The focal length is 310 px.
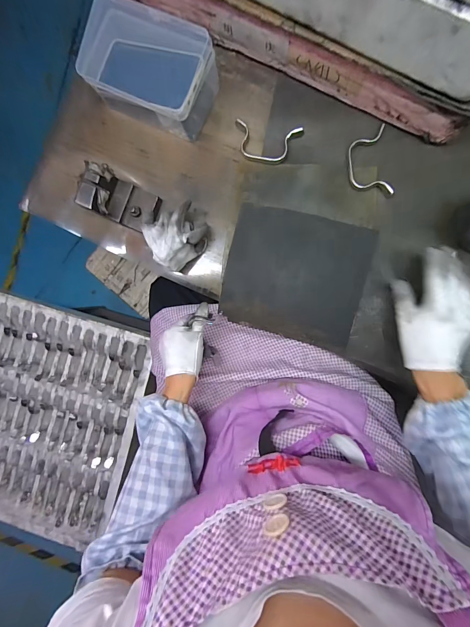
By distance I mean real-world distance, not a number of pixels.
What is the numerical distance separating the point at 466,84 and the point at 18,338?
3.292 ft

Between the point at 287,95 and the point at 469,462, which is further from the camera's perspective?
the point at 287,95

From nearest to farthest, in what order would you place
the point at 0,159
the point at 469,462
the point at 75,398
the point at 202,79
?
the point at 469,462 < the point at 202,79 < the point at 75,398 < the point at 0,159

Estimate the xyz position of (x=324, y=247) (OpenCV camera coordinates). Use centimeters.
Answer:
(13.4, -9.8, 46.4)

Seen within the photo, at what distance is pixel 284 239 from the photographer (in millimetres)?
471

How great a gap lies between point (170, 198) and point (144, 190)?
0.133 feet

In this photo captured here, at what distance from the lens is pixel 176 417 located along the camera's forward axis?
404mm

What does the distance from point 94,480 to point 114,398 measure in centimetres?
20.0

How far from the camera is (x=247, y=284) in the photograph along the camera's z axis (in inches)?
18.82

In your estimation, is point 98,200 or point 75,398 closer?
point 98,200

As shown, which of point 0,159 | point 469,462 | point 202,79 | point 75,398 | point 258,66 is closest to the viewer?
point 469,462

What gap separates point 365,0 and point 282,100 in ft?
0.552

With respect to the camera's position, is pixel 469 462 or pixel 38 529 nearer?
pixel 469 462

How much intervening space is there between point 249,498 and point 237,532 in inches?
1.26

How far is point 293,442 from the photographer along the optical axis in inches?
15.74

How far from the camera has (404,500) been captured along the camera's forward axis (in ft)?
0.852

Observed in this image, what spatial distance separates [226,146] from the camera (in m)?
0.492

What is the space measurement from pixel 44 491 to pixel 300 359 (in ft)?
2.549

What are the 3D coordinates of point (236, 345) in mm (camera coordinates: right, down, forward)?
(3, 56, 546)

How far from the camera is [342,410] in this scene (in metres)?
0.456

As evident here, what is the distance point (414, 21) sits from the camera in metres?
0.308

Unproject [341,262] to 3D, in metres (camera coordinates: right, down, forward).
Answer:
(0.159, -0.077, 0.463)

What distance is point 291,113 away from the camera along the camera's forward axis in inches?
18.73
